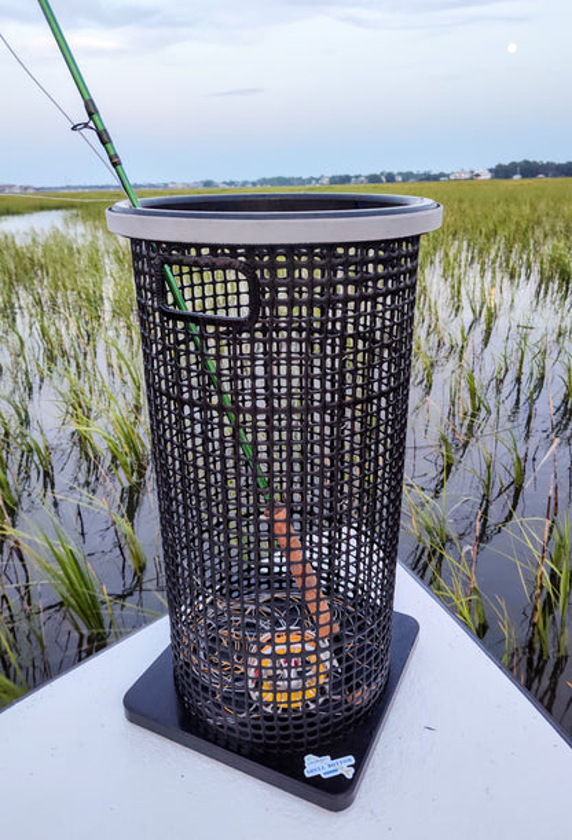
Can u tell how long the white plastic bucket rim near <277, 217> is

Roughly 13.0 inches at its longest.

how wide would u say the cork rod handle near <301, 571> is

1.1 inches wide.

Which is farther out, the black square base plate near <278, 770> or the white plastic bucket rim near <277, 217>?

I'd go with the black square base plate.

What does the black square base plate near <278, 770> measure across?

It's about 12.3 inches across.

